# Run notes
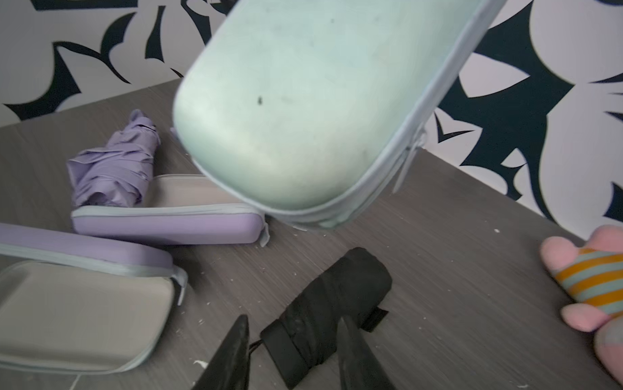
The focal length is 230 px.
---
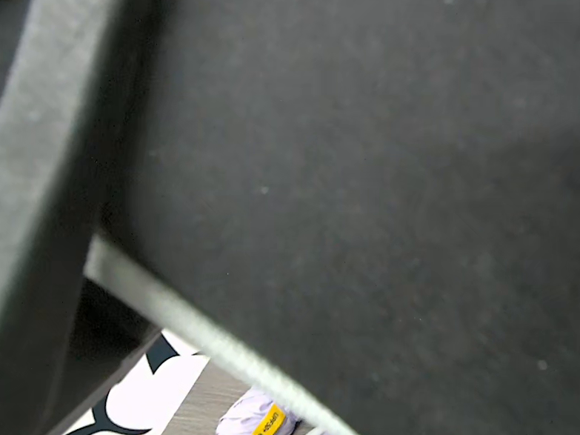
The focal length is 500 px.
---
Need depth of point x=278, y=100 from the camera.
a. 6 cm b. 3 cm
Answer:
a
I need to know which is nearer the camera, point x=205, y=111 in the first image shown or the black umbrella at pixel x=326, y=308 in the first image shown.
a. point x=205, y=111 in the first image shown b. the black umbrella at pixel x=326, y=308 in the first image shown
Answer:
a
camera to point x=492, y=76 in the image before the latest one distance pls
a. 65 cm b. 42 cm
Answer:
b
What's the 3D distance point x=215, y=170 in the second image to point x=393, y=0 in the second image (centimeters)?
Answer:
3 cm
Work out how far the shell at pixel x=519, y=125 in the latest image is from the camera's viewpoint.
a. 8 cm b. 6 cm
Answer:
b
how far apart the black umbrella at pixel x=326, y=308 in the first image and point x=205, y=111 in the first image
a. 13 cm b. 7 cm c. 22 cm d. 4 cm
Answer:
c
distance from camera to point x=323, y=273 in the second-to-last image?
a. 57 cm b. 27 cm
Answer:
b
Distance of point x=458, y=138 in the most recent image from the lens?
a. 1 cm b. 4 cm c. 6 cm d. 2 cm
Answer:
c
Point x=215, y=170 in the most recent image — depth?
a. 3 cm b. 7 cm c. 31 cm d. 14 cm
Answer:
b
